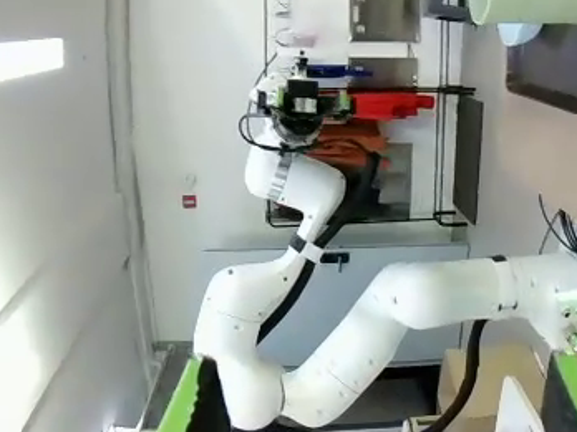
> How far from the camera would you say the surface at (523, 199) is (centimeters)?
Approx. 307.3 cm.
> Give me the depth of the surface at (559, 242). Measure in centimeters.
Approx. 99.9 cm.
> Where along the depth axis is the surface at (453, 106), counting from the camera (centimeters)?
Approx. 432.5 cm.
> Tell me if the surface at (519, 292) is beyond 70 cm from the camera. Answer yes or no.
Yes.
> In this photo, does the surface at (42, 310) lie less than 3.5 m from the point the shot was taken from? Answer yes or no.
Yes.
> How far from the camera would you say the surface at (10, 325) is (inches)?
Approx. 97.6 in.
